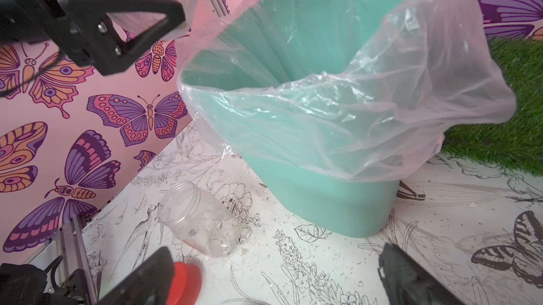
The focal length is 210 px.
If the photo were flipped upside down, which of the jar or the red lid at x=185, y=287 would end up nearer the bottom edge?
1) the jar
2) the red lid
1

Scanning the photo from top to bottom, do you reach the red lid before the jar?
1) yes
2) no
2

